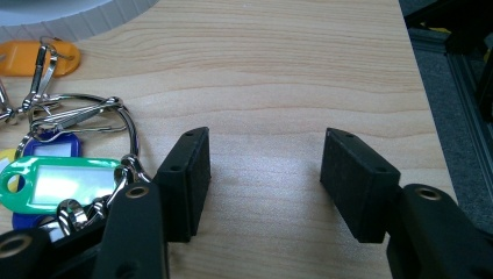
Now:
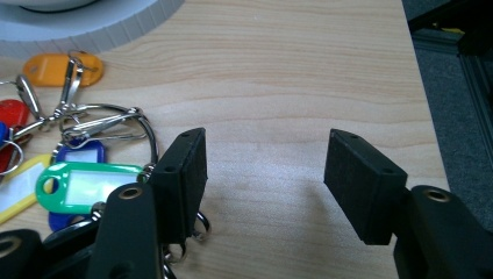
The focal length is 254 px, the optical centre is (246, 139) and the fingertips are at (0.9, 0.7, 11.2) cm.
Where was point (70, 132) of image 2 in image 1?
[39, 123]
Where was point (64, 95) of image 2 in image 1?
[35, 85]
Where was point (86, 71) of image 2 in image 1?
[61, 59]
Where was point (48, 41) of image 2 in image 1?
[18, 26]
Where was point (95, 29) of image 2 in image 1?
[71, 14]
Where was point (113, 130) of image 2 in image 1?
[90, 122]
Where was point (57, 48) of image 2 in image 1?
[29, 34]
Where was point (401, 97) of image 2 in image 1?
[398, 85]
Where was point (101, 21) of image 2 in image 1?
[78, 6]
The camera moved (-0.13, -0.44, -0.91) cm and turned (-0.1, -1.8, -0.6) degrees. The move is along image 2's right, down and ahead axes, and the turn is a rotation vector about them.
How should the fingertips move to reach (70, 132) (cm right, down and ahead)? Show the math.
Match in image 1: (39, 123)
Lens distortion: small
With the camera's turn undone = (39, 123) rotated by (0.1, 1.8, 0.6) degrees = (52, 121)
Parallax in x = 52 − 70 = -18 px
Pixels from centre = 52 − 246 = -194 px
Depth = (focal length × move right − pixels from centre × move ahead) / parallax = (254 × (-0.13) − (-194) × (-0.91)) / (-18) = (-33.02 − 176.54) / (-18) = -209.56 / (-18) = 11.6 cm
Right of the camera = (x − centre x) × depth / focal length = (70 − 246) × 11.6 / 254 = -8.0 cm
Down from the camera = (y − centre y) × depth / focal length = (132 − 139) × 11.6 / 254 = -0.3 cm
Offset = (right, down, depth) − fingertips = (-8.0, -0.3, 11.6) − (0.9, 0.7, 11.2) = (-8.9, -1.0, 0.4) cm
Between the fingers? no
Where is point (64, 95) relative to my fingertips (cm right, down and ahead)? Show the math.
Match in image 1: (35, 85)
Lens distortion: small
With the camera's turn undone = (35, 85) rotated by (0.1, 1.8, 0.6) degrees = (49, 84)
Parallax in x = 49 − 64 = -15 px
Pixels from centre = 49 − 246 = -197 px
Depth = (focal length × move right − pixels from centre × move ahead) / parallax = (254 × (-0.13) − (-197) × (-0.91)) / (-15) = (-33.02 − 179.27) / (-15) = -212.29 / (-15) = 14.2 cm
Right of the camera = (x − centre x) × depth / focal length = (64 − 246) × 14.2 / 254 = -10.2 cm
Down from the camera = (y − centre y) × depth / focal length = (95 − 139) × 14.2 / 254 = -2.5 cm
Offset = (right, down, depth) − fingertips = (-10.2, -2.5, 14.2) − (0.9, 0.7, 11.2) = (-11.1, -3.2, 3.0) cm
Between the fingers? no
